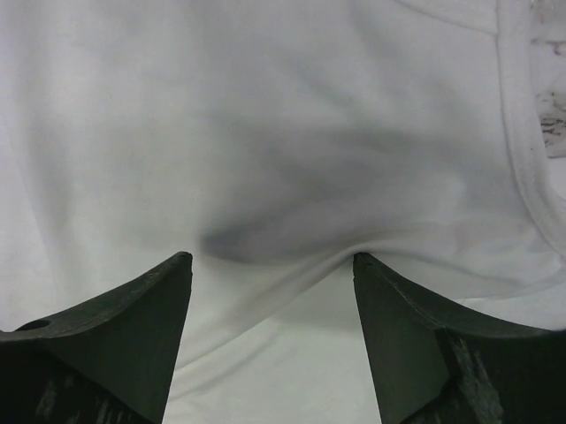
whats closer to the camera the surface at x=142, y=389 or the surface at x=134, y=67 surface at x=142, y=389
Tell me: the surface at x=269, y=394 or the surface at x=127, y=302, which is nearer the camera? surface at x=127, y=302
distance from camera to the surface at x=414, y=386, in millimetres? 79
